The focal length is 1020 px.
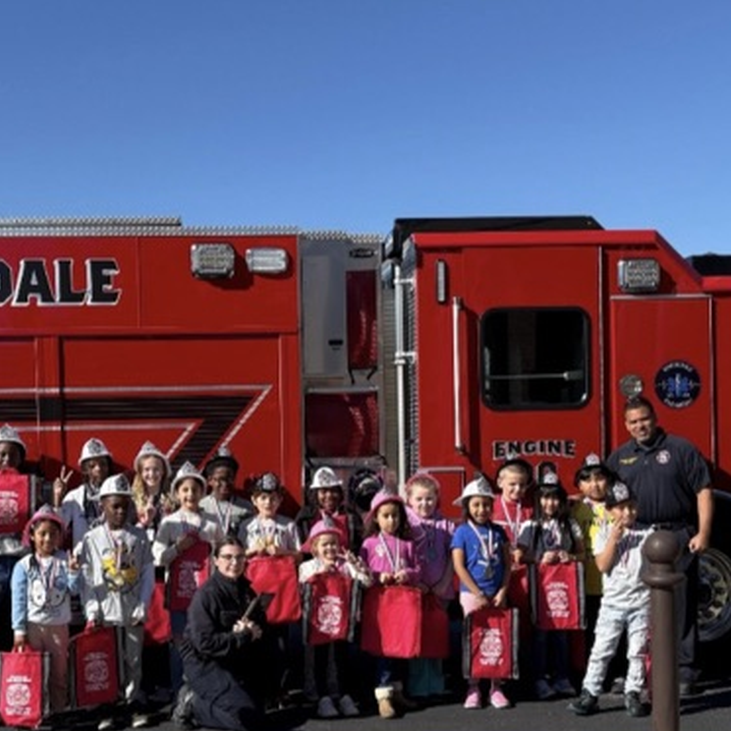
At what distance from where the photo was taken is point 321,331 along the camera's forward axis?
23.1 ft

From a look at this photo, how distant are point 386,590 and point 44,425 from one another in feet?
8.00

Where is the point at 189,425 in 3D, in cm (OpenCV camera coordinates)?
(-116, 39, 665)

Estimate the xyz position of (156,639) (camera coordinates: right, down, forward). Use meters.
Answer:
(-1.24, 1.62, 5.87)

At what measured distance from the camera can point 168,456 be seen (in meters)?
6.61

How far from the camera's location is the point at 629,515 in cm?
611

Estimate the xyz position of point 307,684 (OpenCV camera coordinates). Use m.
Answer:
(-0.35, 1.95, 6.10)

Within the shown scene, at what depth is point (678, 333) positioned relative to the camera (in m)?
7.06

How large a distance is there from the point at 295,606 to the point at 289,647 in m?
1.04

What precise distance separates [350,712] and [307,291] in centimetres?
280

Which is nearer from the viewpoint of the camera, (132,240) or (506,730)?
(506,730)

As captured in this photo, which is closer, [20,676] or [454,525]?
[20,676]

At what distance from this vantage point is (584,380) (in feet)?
22.8

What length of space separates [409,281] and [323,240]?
0.67 m

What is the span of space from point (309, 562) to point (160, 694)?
1.24 m

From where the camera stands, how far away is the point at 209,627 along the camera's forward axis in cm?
549

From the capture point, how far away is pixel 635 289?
7.04 meters

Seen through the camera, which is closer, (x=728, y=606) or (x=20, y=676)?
(x=20, y=676)

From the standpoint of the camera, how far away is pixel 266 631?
5915 millimetres

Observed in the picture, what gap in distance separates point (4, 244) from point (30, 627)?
2.51 m

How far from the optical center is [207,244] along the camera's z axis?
6753 millimetres
